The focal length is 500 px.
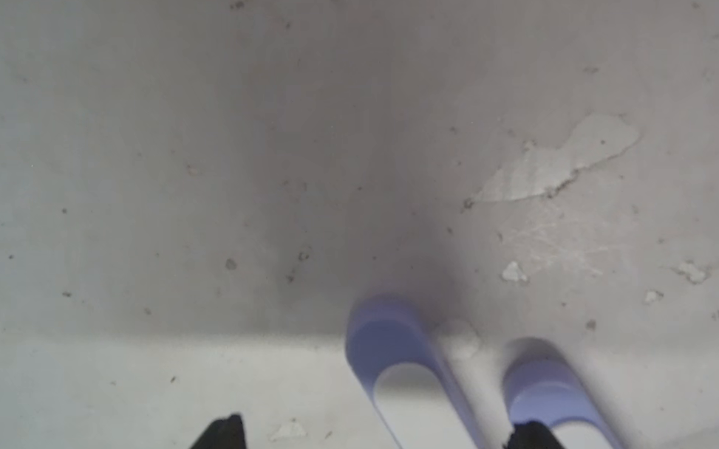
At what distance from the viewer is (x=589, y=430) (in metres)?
0.116

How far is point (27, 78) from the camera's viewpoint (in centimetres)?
10.1

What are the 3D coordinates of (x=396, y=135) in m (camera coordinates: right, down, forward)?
(0.008, -0.017, 0.101)

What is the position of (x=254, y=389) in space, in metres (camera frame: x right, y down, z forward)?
(-0.025, 0.037, 0.129)

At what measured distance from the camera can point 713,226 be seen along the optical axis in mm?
104

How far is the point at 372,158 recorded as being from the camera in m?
0.103

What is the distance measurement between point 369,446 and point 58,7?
116 millimetres

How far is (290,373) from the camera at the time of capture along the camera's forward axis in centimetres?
12.6

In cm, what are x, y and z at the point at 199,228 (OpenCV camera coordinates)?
(-3.5, 0.0, 11.2)

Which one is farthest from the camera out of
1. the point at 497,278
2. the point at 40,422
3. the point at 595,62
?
the point at 40,422

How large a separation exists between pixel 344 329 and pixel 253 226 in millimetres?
31

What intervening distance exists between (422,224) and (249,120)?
1.64 inches

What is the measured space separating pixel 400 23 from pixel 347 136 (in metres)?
0.024

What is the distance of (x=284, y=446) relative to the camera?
0.136 metres

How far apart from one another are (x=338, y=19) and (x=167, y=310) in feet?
0.243

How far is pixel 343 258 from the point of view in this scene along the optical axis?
11.3cm

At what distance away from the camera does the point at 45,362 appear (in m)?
0.129

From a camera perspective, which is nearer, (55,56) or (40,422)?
(55,56)

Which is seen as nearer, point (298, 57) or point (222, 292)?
point (298, 57)

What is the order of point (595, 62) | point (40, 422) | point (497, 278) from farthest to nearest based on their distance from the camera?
point (40, 422), point (497, 278), point (595, 62)

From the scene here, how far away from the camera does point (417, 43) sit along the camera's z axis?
0.093 meters

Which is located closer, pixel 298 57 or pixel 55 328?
pixel 298 57

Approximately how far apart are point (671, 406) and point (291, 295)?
3.77 inches
